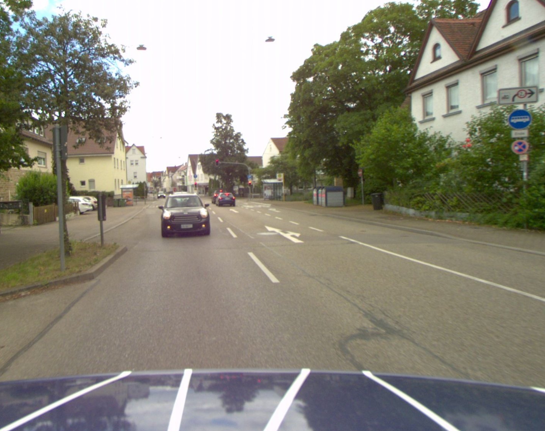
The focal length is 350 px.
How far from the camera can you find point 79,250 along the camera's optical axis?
8.80 m

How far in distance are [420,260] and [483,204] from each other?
23.6ft

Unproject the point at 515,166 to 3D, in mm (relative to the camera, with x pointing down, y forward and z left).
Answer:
(-1667, 13387, -7457)

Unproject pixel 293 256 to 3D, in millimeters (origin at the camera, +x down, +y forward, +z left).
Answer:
(1036, 9526, -387)

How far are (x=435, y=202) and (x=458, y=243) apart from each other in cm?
499

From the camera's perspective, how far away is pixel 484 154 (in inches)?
560

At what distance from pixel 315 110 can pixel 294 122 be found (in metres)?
7.60

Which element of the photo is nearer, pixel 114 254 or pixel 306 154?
pixel 114 254

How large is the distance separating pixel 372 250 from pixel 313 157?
22.4 metres

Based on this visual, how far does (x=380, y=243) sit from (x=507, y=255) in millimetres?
3005

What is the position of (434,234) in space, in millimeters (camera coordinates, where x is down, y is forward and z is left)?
(592, 13588, -5179)

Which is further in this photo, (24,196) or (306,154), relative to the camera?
(306,154)

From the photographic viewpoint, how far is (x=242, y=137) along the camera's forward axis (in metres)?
71.1

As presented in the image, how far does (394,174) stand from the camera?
19731 millimetres

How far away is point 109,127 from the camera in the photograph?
7602 mm

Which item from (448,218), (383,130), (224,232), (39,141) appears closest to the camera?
(224,232)

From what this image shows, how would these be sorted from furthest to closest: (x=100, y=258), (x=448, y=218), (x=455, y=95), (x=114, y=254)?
(x=455, y=95) → (x=448, y=218) → (x=114, y=254) → (x=100, y=258)

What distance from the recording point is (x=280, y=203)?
38915 mm

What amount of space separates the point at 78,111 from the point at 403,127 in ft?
51.2

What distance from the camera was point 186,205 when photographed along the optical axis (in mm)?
15117

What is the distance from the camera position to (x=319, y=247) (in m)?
10.9

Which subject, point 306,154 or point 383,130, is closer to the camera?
point 383,130

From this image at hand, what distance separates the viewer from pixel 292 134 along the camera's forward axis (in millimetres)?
35585
